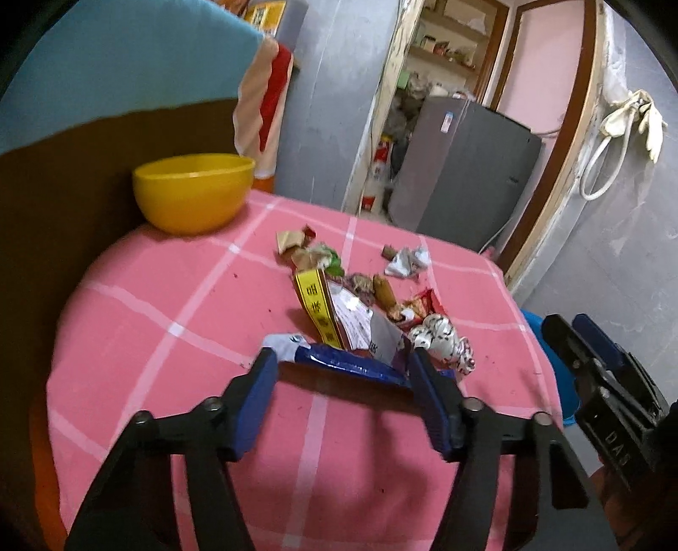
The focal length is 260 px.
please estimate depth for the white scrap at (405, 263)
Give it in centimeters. 28.4 centimetres
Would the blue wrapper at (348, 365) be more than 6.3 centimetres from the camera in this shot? yep
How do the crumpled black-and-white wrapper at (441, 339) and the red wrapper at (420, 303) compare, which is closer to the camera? the crumpled black-and-white wrapper
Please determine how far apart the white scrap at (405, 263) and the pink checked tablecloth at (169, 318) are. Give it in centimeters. 23.6 centimetres
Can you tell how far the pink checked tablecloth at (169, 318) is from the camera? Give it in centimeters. 14.9 centimetres
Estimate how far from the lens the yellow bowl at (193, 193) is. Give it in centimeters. 18.7 centimetres
